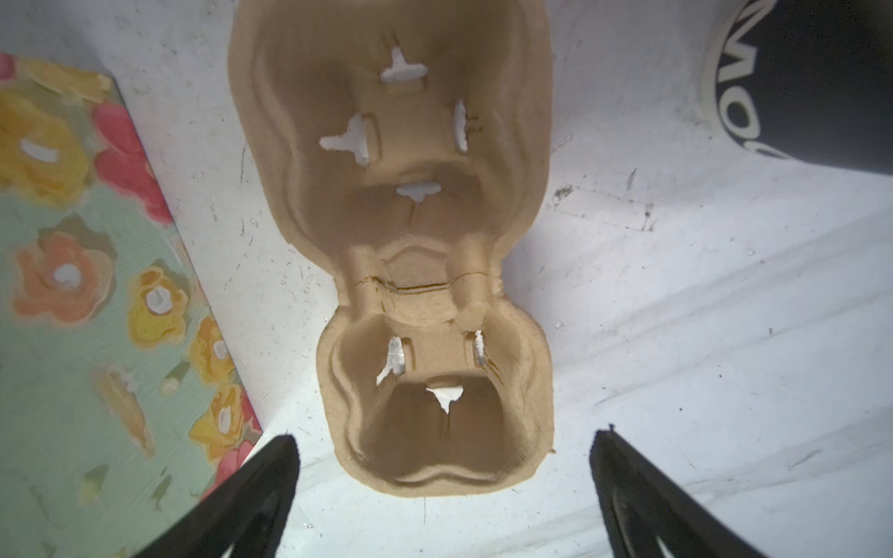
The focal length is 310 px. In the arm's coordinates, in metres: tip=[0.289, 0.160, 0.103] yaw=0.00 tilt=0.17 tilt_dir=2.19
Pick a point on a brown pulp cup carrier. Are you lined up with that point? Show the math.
Brown pulp cup carrier: pixel (410, 242)
Going straight down, the gripper lands at: (454, 311)
Error right in the picture ≈ -0.016 m
Error up in the picture ≈ 0.048 m
Picture right, in the arm's axes = (cos(yaw), sin(yaw)) = (cos(0.00), sin(0.00)) = (1.000, 0.000)
Picture up, in the arm's axes = (-sin(yaw), cos(yaw)) = (0.000, 1.000)
Move = error right * picture right + error up * picture up = -0.016 * (1.000, 0.000) + 0.048 * (0.000, 1.000) = (-0.016, 0.048) m
Goal = tip + move = (0.289, 0.160) + (-0.016, 0.048) = (0.273, 0.208) m
Distance to move = sqrt((-0.016)^2 + 0.048^2) = 0.051 m
Lined up (within 0.02 m)? 0.051 >= 0.02, so no
